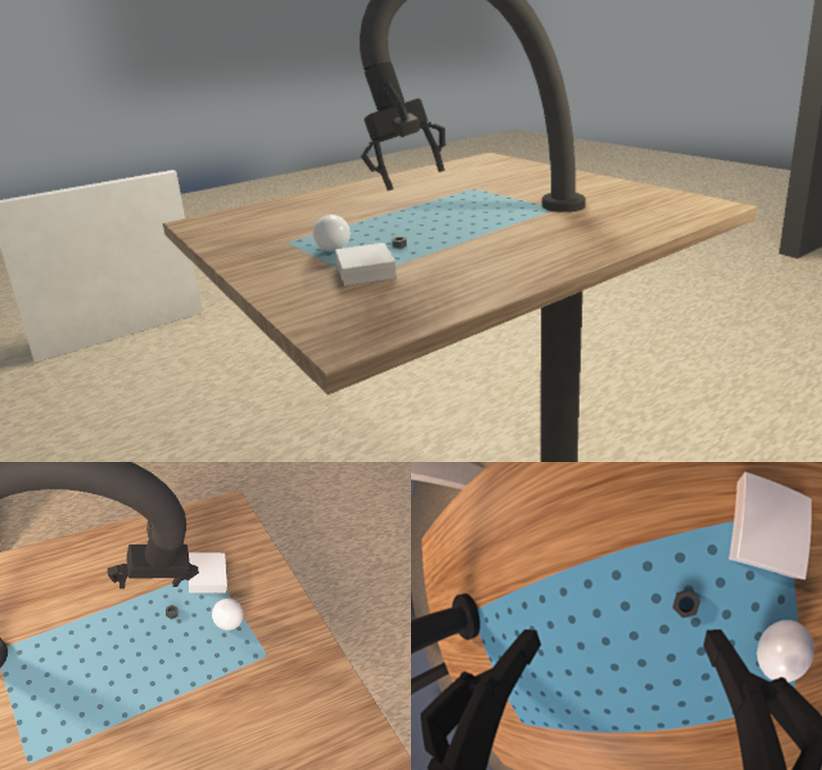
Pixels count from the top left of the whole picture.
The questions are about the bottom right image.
the nut at (686, 612) camera range:
190 millimetres
less depth (the ball at (785, 650) vs the surface at (510, 720)):
the ball at (785, 650)
the surface at (596, 515)/the box at (771, 527) closer to camera:
the box at (771, 527)
distance from camera to the surface at (689, 484):
167 millimetres
range to the surface at (457, 578):
308 millimetres
farther target (the surface at (719, 528), the surface at (490, 567)):
the surface at (490, 567)
